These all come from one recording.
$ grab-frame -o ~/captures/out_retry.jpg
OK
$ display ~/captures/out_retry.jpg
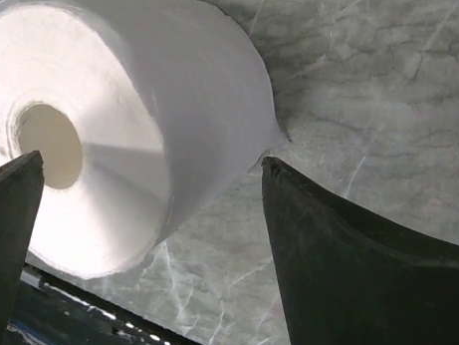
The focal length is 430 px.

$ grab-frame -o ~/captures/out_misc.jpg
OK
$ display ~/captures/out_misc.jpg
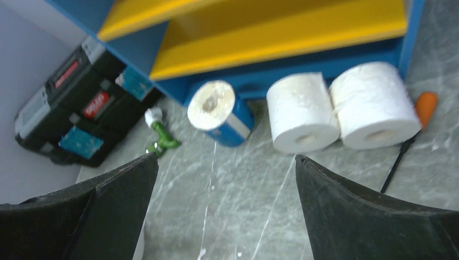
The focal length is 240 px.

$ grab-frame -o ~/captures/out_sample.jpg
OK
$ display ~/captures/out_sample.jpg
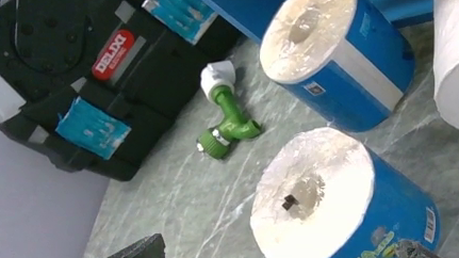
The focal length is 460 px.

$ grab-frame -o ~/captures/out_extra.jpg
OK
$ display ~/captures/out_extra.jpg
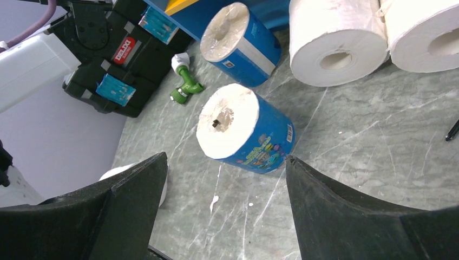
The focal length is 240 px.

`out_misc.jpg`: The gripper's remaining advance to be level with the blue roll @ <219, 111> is 23.4 centimetres.
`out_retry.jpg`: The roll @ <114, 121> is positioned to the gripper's left.
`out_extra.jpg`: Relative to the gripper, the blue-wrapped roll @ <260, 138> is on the right.
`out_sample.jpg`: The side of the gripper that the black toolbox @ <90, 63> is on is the left.
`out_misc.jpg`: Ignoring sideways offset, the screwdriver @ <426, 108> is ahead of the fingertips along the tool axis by 18.1 centimetres.
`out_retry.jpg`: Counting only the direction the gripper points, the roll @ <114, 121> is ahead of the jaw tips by 0.8 centimetres.
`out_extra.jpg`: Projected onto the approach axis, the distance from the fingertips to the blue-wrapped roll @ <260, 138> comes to 10.1 centimetres.
